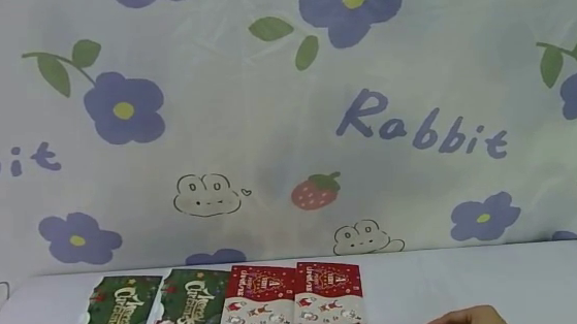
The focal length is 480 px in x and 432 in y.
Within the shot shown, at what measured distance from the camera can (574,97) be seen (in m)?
0.62

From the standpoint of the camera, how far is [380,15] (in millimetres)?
547

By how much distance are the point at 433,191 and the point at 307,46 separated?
0.31 m

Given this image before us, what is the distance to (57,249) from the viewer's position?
799mm

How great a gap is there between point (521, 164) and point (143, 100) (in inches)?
21.01

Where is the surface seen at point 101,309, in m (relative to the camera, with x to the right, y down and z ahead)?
(-0.261, 0.234, 0.726)

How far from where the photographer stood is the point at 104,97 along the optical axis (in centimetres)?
62.3

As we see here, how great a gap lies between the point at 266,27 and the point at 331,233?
1.216ft

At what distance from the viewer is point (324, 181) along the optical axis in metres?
0.69

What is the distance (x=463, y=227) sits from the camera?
755mm

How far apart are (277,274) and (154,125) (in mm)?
309

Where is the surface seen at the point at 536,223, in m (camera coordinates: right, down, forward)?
(0.418, 0.115, 0.759)

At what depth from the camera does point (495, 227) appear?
0.76 m

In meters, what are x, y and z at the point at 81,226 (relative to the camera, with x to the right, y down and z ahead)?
(-0.302, 0.108, 0.769)

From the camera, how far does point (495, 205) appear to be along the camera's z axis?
28.47 inches

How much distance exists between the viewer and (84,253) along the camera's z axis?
0.80 meters
